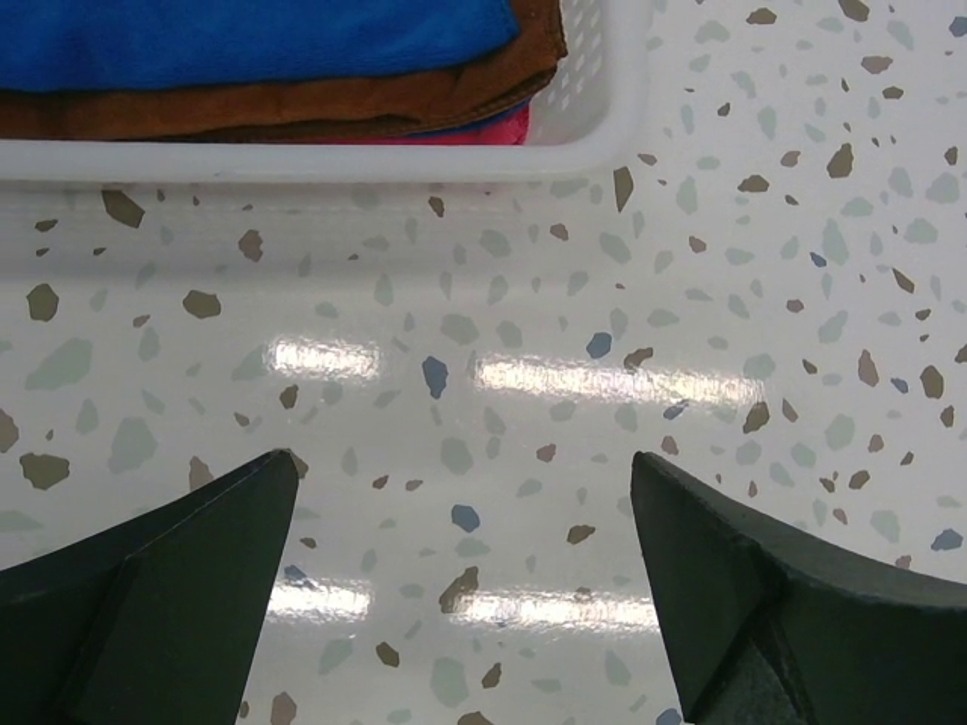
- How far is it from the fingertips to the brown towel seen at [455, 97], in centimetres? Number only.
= 18.5
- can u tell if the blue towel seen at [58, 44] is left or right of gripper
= left
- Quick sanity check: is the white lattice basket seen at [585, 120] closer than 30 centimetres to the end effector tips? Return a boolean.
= True
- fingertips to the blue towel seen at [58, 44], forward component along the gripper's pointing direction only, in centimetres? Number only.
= 17.6
